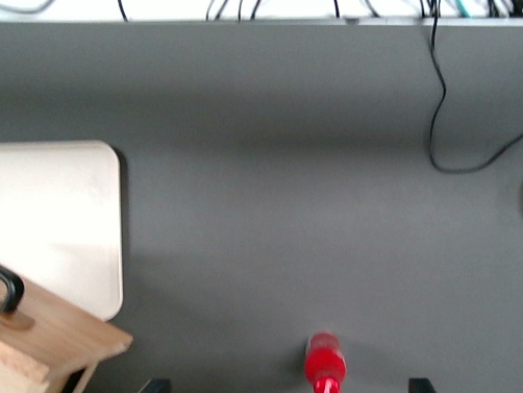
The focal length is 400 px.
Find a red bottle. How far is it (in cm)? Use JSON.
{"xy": [325, 363], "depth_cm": 47.4}
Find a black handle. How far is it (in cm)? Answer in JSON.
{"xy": [13, 281], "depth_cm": 34.5}
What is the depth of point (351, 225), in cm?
60.8
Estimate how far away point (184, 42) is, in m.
0.604
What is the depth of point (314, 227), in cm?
60.8
